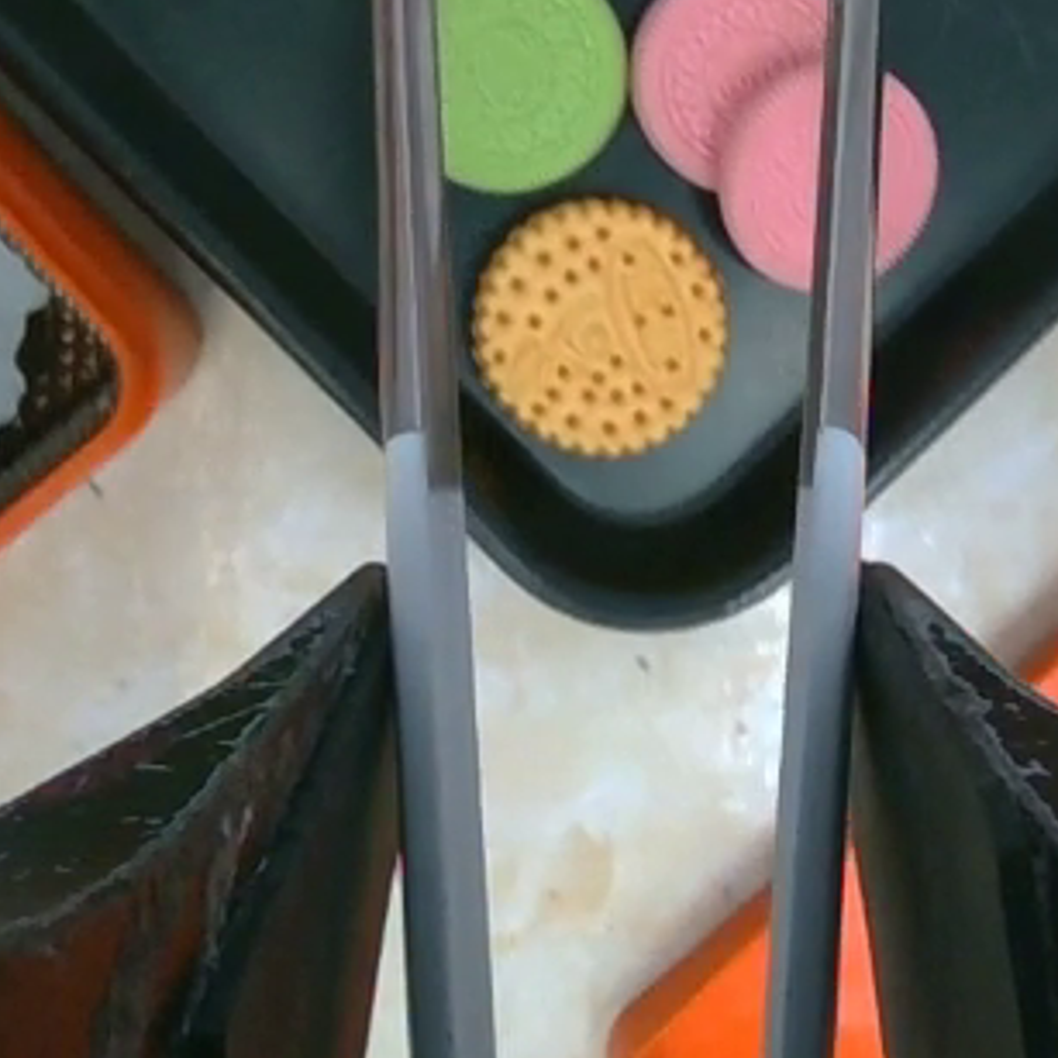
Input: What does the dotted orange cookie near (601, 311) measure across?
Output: 4.8 cm
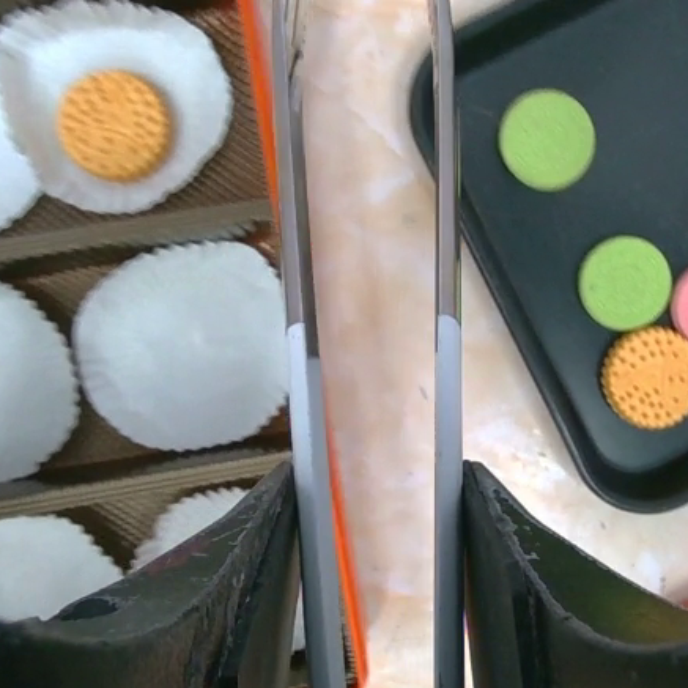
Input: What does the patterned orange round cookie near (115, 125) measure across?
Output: 5.1 cm
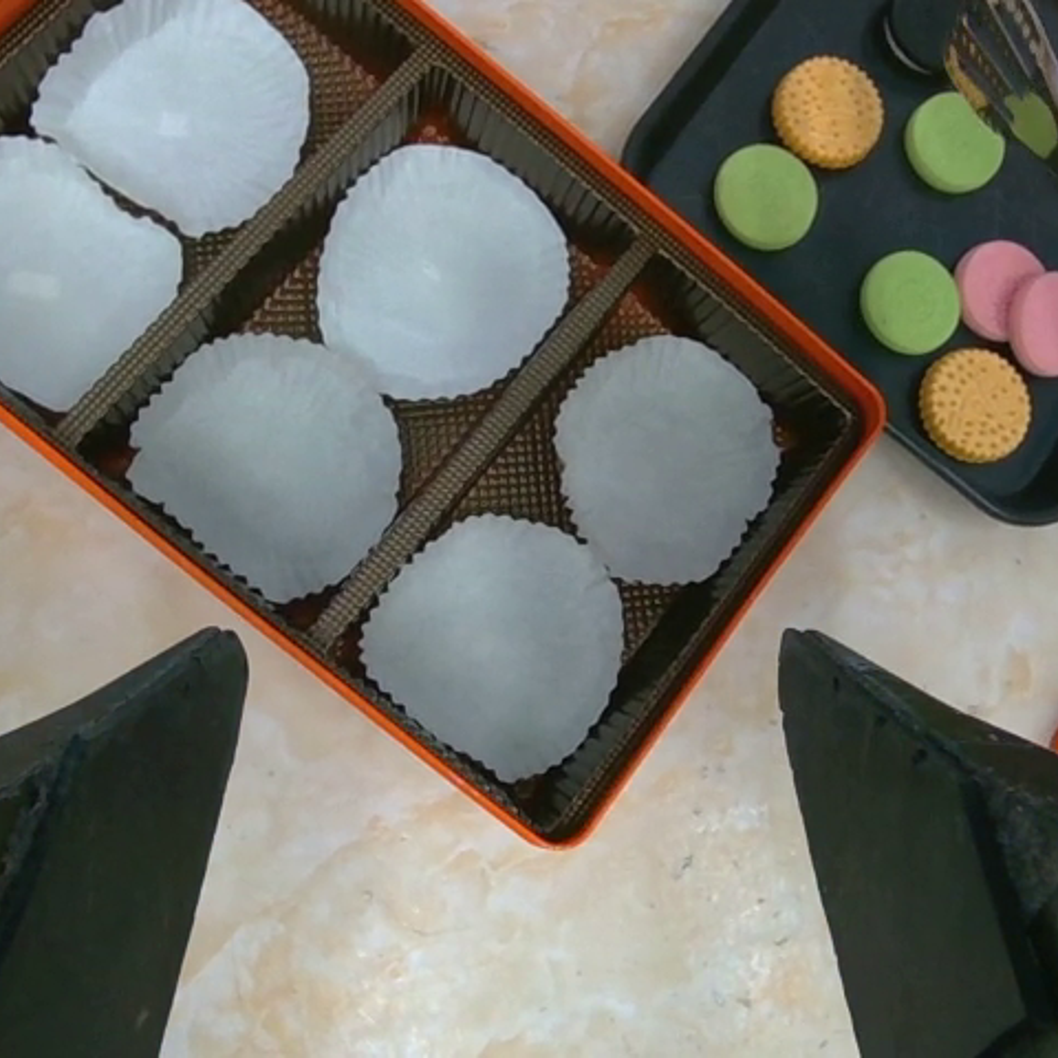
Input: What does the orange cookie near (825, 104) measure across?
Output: 4.6 cm
